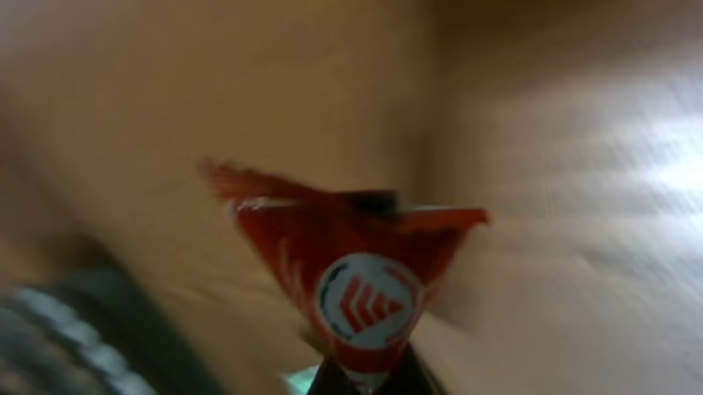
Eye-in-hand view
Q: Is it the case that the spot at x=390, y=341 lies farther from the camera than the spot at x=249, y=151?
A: No.
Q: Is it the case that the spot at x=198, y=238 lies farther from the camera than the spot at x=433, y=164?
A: Yes.
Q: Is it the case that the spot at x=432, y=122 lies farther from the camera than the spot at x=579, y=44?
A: Yes.
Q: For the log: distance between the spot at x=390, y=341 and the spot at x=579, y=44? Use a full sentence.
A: A straight line from the spot at x=390, y=341 to the spot at x=579, y=44 would be 0.072 meters long.
